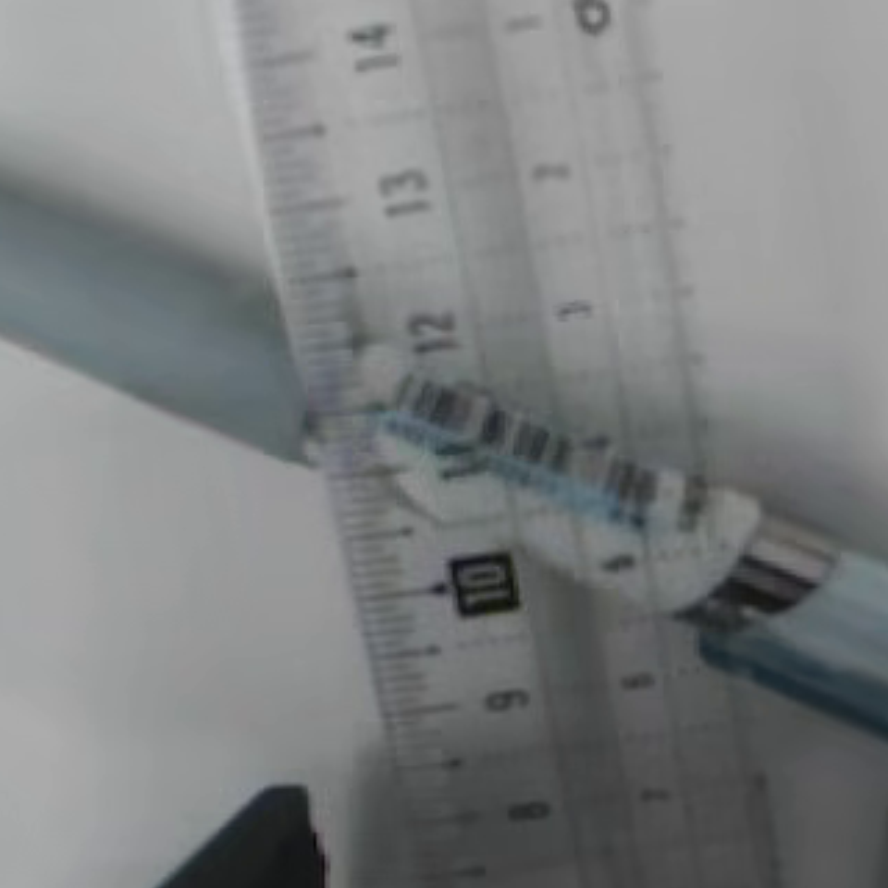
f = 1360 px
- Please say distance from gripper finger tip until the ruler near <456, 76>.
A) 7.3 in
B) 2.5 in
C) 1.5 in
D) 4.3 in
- B
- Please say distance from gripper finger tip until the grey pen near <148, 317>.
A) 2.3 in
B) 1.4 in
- A
